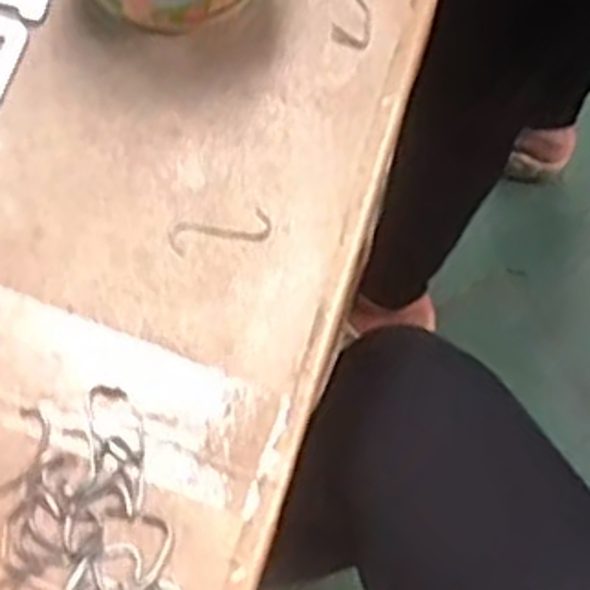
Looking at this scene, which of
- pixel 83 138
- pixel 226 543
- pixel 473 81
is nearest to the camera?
pixel 226 543

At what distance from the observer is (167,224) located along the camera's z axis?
39.8cm

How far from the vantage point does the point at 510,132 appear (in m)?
0.901

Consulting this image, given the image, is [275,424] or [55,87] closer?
[275,424]

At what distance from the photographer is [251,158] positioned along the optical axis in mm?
409

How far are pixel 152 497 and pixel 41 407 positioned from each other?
0.050 meters

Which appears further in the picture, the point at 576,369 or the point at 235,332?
the point at 576,369

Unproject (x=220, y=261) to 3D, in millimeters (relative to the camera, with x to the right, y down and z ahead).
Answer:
(-28, -13, 396)

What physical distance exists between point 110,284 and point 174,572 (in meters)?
0.105

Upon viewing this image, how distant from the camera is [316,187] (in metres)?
0.407

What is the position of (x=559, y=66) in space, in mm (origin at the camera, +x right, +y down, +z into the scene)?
(205, -178, 839)

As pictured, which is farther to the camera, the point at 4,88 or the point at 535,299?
the point at 535,299

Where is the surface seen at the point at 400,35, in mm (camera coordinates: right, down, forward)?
(42, -105, 430)

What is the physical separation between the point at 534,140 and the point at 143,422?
96.0 centimetres

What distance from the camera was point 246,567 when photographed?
0.363m

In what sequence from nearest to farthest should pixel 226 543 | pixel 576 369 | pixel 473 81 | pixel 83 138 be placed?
pixel 226 543 → pixel 83 138 → pixel 473 81 → pixel 576 369

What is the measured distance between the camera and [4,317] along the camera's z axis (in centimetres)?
37.9

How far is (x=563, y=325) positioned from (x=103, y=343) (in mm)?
961

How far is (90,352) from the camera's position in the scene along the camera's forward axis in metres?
0.374

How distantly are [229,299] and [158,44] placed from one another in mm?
112

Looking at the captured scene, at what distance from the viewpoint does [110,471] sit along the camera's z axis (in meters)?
0.363

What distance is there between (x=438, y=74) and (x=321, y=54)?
17.87 inches

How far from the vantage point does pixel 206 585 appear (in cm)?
35.8
